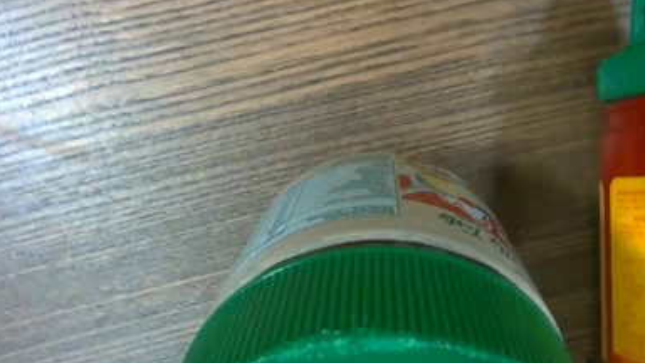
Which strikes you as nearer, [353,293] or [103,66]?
[353,293]

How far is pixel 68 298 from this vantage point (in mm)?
179

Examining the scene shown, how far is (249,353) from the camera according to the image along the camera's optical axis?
6.2 cm

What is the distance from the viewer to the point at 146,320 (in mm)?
178

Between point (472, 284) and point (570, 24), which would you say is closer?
point (472, 284)

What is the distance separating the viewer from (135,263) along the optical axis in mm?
176

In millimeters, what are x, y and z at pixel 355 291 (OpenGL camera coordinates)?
(4, -14, -67)

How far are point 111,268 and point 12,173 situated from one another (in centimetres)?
4.0

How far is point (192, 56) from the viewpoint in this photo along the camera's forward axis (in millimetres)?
168

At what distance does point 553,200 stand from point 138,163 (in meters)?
0.13

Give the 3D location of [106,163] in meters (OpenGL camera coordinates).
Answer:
(-0.064, 0.005, -0.173)

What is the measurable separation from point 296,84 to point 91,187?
0.227ft

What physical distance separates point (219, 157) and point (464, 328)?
12.2 cm

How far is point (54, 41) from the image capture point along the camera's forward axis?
0.558 feet

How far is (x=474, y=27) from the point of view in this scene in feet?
0.53

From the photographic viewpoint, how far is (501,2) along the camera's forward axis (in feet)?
0.52

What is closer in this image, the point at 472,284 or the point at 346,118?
the point at 472,284

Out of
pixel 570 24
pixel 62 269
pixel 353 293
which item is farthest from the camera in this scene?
pixel 62 269

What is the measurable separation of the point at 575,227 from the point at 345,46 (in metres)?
0.09

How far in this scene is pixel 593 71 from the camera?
159mm

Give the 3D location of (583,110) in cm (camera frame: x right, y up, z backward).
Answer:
(8.1, 2.2, -16.0)

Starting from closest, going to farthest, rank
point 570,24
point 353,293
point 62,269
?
1. point 353,293
2. point 570,24
3. point 62,269

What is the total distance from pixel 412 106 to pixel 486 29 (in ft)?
0.10
